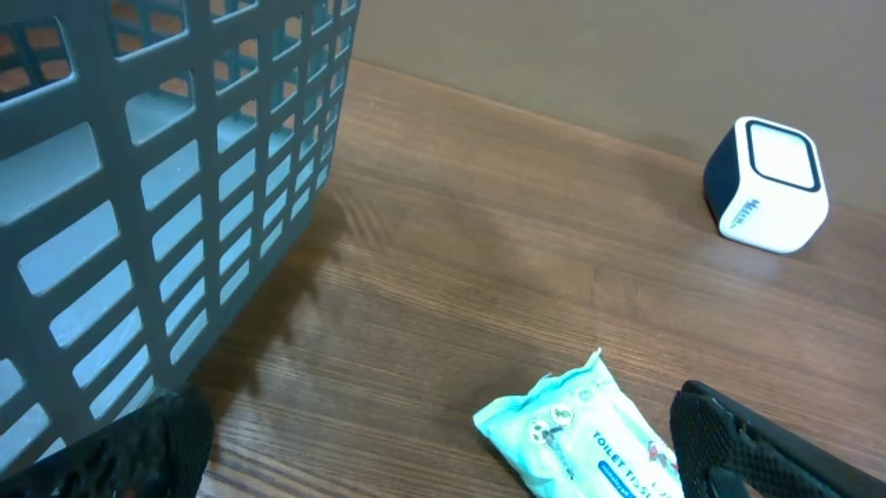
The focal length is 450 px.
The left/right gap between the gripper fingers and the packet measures 6.3 centimeters right.
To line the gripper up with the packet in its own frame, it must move 10.6 centimeters down.
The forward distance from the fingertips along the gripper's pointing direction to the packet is 8.7 centimeters.
